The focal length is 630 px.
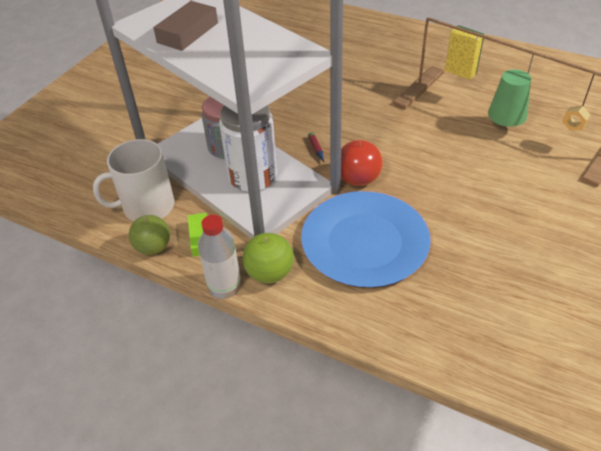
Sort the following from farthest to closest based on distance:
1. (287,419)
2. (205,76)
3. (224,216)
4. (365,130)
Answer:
1. (287,419)
2. (365,130)
3. (224,216)
4. (205,76)

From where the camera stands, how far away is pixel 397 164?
3.858 feet

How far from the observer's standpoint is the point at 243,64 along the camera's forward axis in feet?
2.575

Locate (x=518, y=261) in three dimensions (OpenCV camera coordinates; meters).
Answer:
(0.351, 0.057, 1.006)

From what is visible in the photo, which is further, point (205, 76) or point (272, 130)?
point (272, 130)

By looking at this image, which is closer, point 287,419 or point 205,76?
point 205,76

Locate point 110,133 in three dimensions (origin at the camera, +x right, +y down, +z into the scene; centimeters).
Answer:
(-38.5, -18.7, 127.0)

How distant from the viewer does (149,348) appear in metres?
1.933

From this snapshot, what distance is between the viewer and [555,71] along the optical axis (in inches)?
53.74

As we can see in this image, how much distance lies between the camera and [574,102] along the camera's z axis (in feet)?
4.223

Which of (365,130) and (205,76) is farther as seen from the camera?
(365,130)

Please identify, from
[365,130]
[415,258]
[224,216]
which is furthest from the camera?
[365,130]

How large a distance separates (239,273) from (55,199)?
410 millimetres

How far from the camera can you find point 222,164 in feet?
3.833

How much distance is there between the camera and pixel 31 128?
1.290 meters

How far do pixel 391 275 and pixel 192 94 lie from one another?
64.2 cm

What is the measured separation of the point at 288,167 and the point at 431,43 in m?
0.549

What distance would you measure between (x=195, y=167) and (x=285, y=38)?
0.321m

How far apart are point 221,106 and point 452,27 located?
46.7cm

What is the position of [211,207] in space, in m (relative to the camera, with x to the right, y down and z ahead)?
(-0.158, -0.031, 1.112)

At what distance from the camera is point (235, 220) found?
1.067m

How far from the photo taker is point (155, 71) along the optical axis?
1422 mm

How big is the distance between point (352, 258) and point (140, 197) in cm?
36.9
